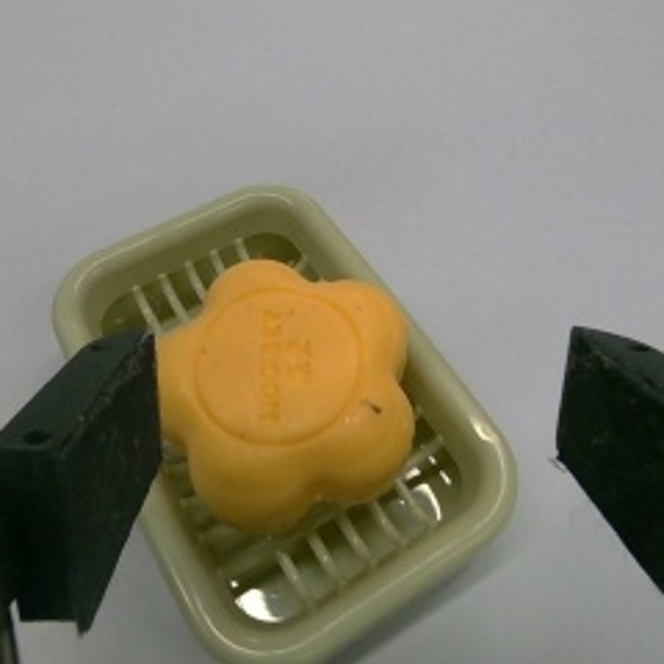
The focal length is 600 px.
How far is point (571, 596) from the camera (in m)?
0.158
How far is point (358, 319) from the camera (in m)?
0.138
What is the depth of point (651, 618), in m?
0.155
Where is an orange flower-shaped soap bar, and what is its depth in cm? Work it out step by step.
Position in the image: (286, 405)
Endpoints: (274, 264), (296, 518)
Size in pixels = sqrt((296 - 274)**2 + (518 - 264)**2) = 255 px
True size ~ 5.9 cm
Depth = focal length * true size / size in pixels = 600 * 5.9 / 255 = 13.9 cm
